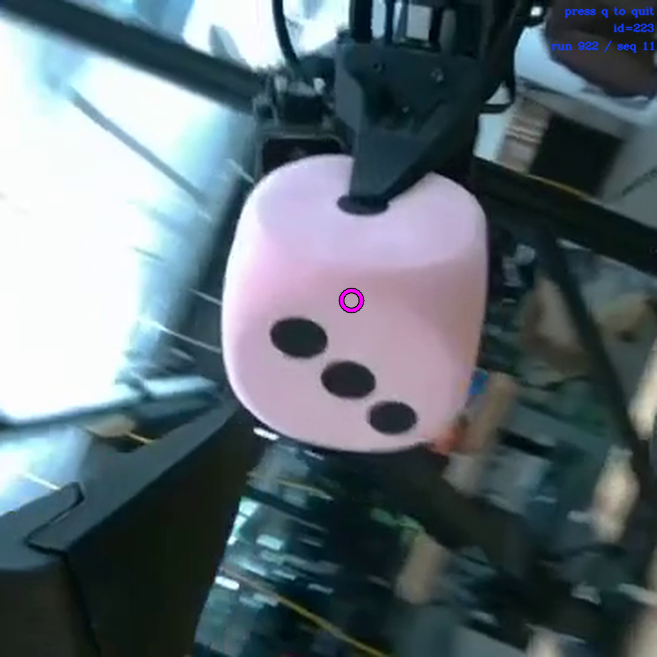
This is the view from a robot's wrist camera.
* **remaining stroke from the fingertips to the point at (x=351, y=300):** 6.7cm.
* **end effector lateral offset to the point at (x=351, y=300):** Left by 2.5cm.
